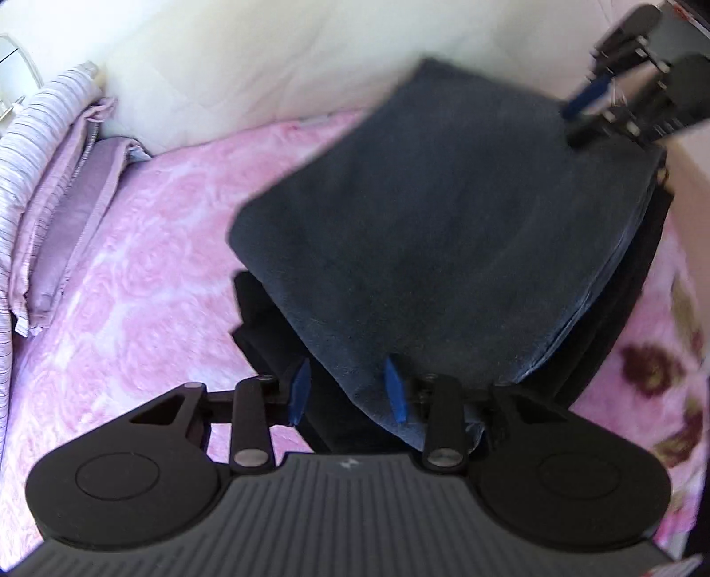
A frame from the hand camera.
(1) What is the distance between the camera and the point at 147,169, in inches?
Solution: Approx. 22.0 inches.
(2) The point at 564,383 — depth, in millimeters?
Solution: Approx. 175 millimeters.
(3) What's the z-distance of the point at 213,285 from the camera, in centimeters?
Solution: Approx. 35.6 centimeters.
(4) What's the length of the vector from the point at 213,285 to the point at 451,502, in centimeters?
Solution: Approx. 35.9 centimeters.
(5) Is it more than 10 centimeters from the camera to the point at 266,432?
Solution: Nope.
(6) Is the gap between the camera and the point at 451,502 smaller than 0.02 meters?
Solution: Nope.
